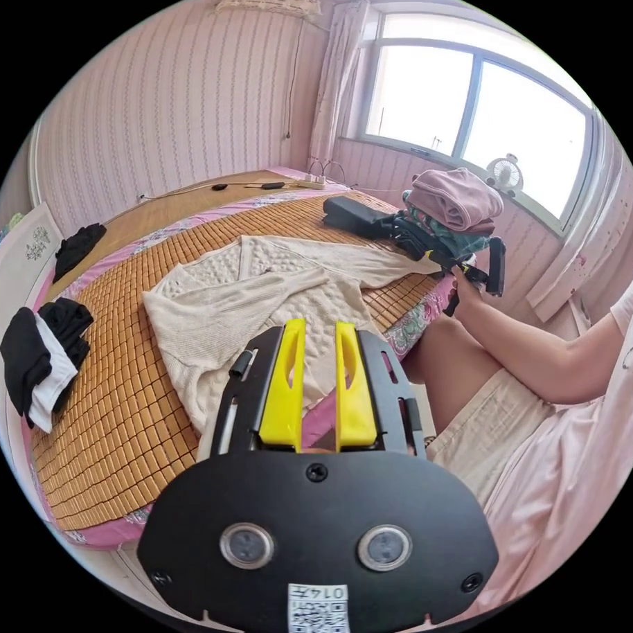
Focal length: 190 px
Query: Verify: point x=259, y=262 has smaller depth from the camera than point x=384, y=158. (Y/N)
Result: Y.
Query: Okay, point x=216, y=333 versus point x=183, y=255: which one's closer to the camera? Reply in plain English.
Result: The nearer to the camera, of point x=216, y=333 and point x=183, y=255, is point x=216, y=333.
Query: Now find how far point x=259, y=262 is from point x=193, y=334. Report lengths in mm. Roughly is fine. Reply in plain English.
Result: A straight line from point x=193, y=334 to point x=259, y=262 would be 300 millimeters long.
Query: At what distance from the camera does point x=358, y=395 appear in mm? Roughly is fine. Reply in plain English.
Result: Point x=358, y=395 is at a depth of 74 millimeters.
Query: Can you estimate how far point x=259, y=315 is from point x=384, y=158 in mm? Roughly is fine. Reply in plain English.
Result: Taking depth into account, point x=384, y=158 and point x=259, y=315 are 1918 millimeters apart.
Query: how far away is point x=259, y=315 from the camera in this shot
Report lengths in mm. Roughly is fine. Reply in plain English.
Result: The estimated depth of point x=259, y=315 from the camera is 424 millimeters.
